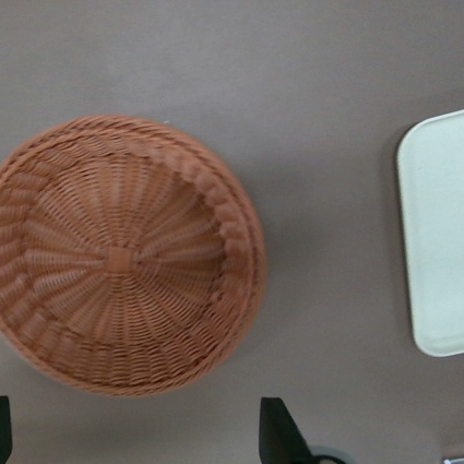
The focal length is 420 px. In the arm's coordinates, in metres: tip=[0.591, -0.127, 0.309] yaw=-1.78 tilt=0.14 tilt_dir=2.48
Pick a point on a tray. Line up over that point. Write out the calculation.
Tray: pixel (461, 230)
Going straight down, the gripper lands at: (173, 236)
Error right in the image ≈ 0.303 m
Error up in the image ≈ 0.003 m
Image right, in the arm's axes = (cos(yaw), sin(yaw)) = (cos(-1.78), sin(-1.78)) = (-0.208, -0.978)
Image up, in the arm's axes = (-sin(yaw), cos(yaw)) = (0.978, -0.208)
Move = error right · image right + error up · image up = 0.303 · (-0.208, -0.978) + 0.003 · (0.978, -0.208) = (-0.060, -0.297) m
Target = tip + move = (0.591, -0.127) + (-0.060, -0.297) = (0.531, -0.424) m
Length of the move = √((-0.060)² + (-0.297)²) = 0.303 m
Lined up before moving (within 0.02 m)? 0.303 ≥ 0.02, so no
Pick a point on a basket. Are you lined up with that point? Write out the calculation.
Basket: pixel (117, 257)
Going straight down, the gripper lands at: (173, 236)
Error right in the image ≈ -0.062 m
Error up in the image ≈ -0.023 m
Image right, in the arm's axes = (cos(yaw), sin(yaw)) = (cos(-1.78), sin(-1.78)) = (-0.208, -0.978)
Image up, in the arm's axes = (-sin(yaw), cos(yaw)) = (0.978, -0.208)
Move = error right · image right + error up · image up = -0.062 · (-0.208, -0.978) + (-0.023) · (0.978, -0.208) = (-0.010, 0.065) m
Target = tip + move = (0.591, -0.127) + (-0.010, 0.065) = (0.581, -0.062) m
Length of the move = √((-0.010)² + 0.065²) = 0.066 m
Lined up (within 0.02 m)? 0.066 ≥ 0.02, so no
